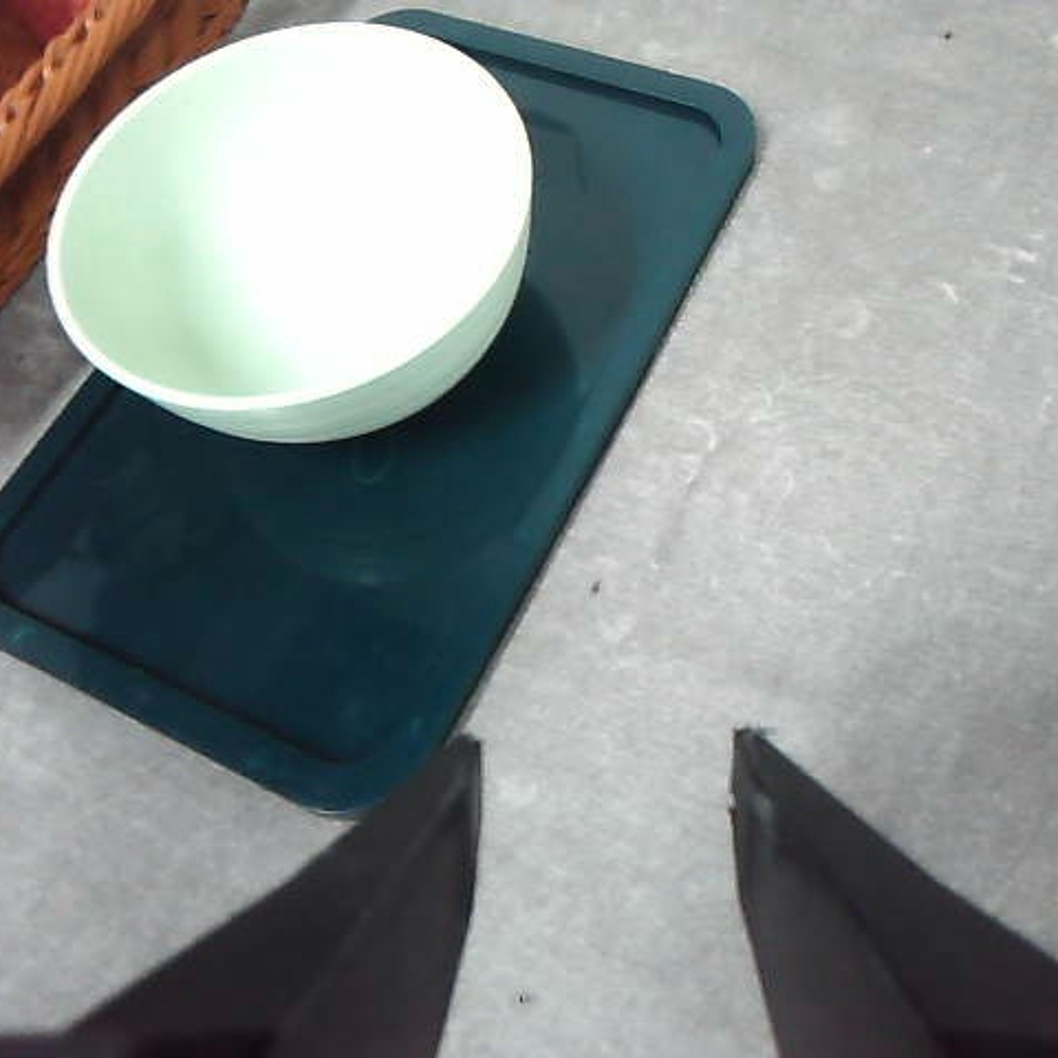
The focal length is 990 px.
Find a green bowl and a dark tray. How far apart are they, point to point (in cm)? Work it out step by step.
Green bowl: pixel (287, 254), depth ≈ 32.3 cm
Dark tray: pixel (298, 607), depth ≈ 28.6 cm
Gap in the image plane ≈ 11.2 cm
Depth gap = 32.3 − 28.6 = 3.7 cm
Straight-line distance = √(gap in the image plane² + depth gap²) = √(11.2² + 3.7²) = 11.8 cm
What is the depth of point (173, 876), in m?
0.262
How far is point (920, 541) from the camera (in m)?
0.280
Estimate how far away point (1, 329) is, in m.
0.344
